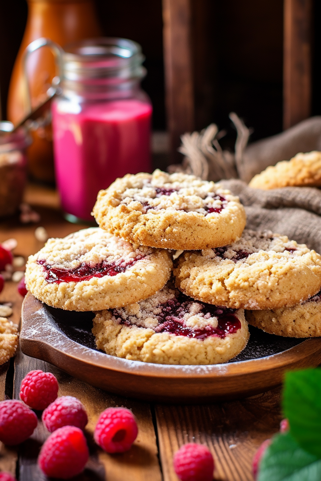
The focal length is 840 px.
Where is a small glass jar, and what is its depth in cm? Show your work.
Pixel: (99, 121)
Edge pixels: (83, 219), (112, 38)
Size in the image = sqrt((112 - 83)^2 + (219 - 38)^2) = 183 px
Real size: about 13.7 cm
Depth = focal length * real size / size in the image = 840 * 13.7 / 183 = 62.9 cm
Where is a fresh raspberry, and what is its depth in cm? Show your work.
Pixel: (65, 413)
Edge pixels: (42, 417), (85, 411)
Size in the image = sqrt((85 - 42)^2 + (417 - 411)^2) = 43 px
Real size: about 2.0 cm
Depth = focal length * real size / size in the image = 840 * 2.0 / 43 = 39.1 cm
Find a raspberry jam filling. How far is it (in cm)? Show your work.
Pixel: (182, 309)
Edge pixels: (113, 312), (239, 322)
Size in the image = sqrt((239 - 113)^2 + (322 - 312)^2) = 126 px
Real size: about 6.5 cm
Depth = focal length * real size / size in the image = 840 * 6.5 / 126 = 43.3 cm
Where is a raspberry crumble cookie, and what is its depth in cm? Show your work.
Pixel: (172, 330)
Edge pixels: (92, 329), (248, 333)
Size in the image = sqrt((248 - 92)^2 + (333 - 329)^2) = 156 px
Real size: about 7.8 cm
Depth = focal length * real size / size in the image = 840 * 7.8 / 156 = 42.0 cm
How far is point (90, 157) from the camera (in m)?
0.62
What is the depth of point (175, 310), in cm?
43.3
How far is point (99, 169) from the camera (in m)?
0.62
